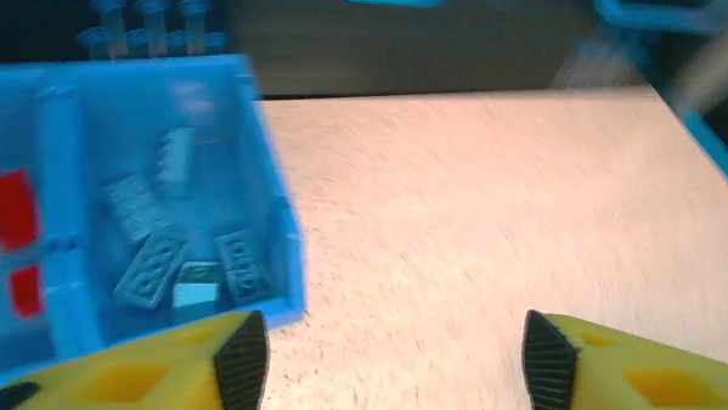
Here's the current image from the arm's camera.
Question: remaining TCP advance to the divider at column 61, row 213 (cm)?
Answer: approximately 19.3 centimeters

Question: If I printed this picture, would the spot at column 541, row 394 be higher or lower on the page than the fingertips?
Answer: lower

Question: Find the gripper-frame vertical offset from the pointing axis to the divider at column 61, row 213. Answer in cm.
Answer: down 9.9 centimeters

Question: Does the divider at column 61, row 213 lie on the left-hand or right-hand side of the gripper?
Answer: left

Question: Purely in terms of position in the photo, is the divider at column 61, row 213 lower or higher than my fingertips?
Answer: higher

